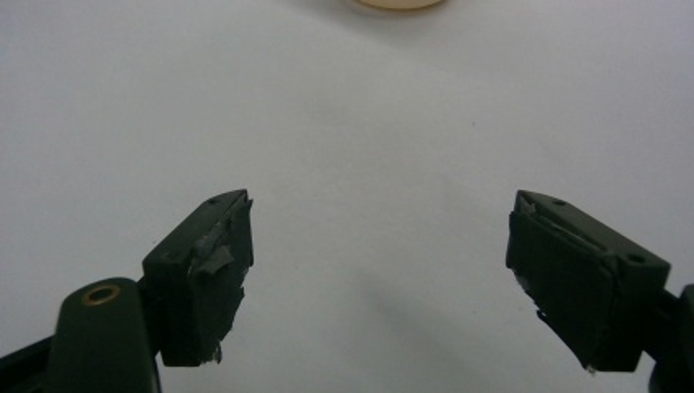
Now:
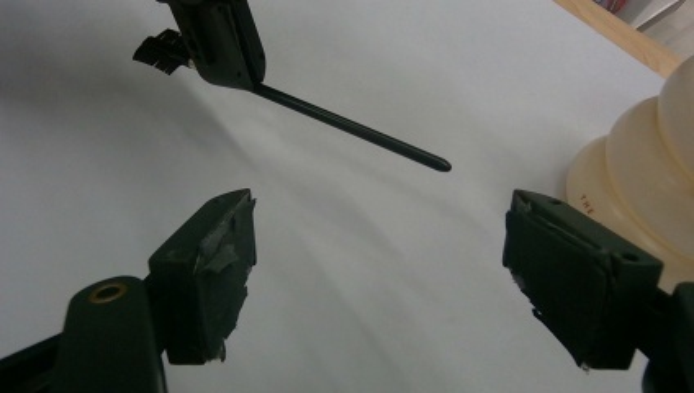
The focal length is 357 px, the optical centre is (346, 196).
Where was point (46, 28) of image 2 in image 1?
out of view
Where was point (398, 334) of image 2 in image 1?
[185, 94]
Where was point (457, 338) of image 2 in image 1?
[237, 83]
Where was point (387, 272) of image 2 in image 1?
[172, 60]
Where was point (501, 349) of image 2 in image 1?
[276, 80]
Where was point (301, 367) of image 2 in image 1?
[103, 134]
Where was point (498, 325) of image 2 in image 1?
[272, 66]
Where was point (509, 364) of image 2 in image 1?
[283, 86]
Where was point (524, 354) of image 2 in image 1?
[296, 78]
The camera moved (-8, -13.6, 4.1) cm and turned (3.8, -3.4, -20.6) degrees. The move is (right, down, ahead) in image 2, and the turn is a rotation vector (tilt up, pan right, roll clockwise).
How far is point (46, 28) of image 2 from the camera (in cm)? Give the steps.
Same point in image 1: out of view, so can't triangulate
Depth by eye ≈ 23.2 cm
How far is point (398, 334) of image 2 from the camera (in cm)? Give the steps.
Same point in image 1: (185, 94)
Lens distortion: small
With the camera's turn undone = (185, 94) rotated by (-3.8, 3.4, 20.6) degrees = (252, 77)
Parallax in y = 77 − 334 = -257 px
Pixels from centre = 77 − 196 = -119 px
Depth = (focal length × move down − pixels from centre × move ahead) ÷ parallax = (357 × (-13.6) − (-119) × 4.1) ÷ (-257) = (-4855.2 − (-487.9)) ÷ (-257) = -4367.3 ÷ (-257) = 17.0 cm
